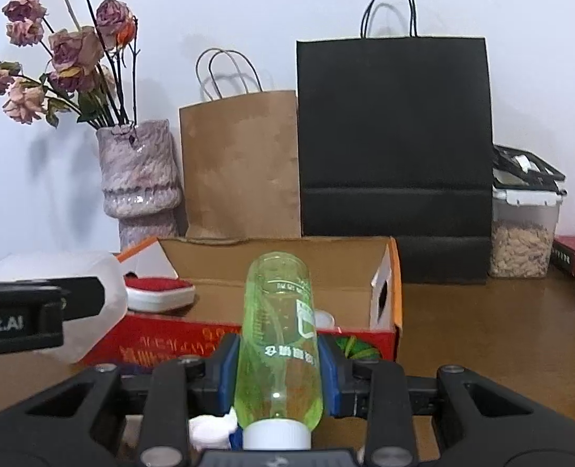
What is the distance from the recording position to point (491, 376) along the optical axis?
295 millimetres

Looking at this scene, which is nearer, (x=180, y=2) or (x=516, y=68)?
(x=516, y=68)

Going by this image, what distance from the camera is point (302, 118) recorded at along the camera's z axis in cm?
50.1

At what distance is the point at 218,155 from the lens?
0.594m

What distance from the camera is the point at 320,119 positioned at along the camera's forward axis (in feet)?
1.626

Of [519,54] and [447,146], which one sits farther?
[519,54]

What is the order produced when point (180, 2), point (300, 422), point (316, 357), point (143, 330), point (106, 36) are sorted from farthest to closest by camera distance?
1. point (180, 2)
2. point (106, 36)
3. point (143, 330)
4. point (316, 357)
5. point (300, 422)

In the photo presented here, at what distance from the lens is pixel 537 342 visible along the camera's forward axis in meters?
0.331

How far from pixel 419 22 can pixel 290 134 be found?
10.84 inches

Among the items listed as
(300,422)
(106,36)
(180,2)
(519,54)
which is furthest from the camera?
(180,2)

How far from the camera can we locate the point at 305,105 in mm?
496

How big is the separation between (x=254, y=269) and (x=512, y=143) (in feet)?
1.789

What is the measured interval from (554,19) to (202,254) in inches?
26.58

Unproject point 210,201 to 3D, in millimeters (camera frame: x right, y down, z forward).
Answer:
(-121, -52, 614)

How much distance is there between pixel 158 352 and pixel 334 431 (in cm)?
16.0

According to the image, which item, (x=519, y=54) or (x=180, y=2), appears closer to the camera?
(x=519, y=54)

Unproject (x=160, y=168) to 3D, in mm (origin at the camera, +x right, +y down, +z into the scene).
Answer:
(-200, -103, 593)

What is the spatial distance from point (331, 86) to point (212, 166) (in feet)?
0.748

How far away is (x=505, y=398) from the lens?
7.1 cm

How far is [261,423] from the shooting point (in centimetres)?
10.0

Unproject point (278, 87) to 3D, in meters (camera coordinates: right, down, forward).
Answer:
(-0.014, -0.236, 0.601)

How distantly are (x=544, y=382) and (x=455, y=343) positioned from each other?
10.4 centimetres

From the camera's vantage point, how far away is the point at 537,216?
17.96 inches
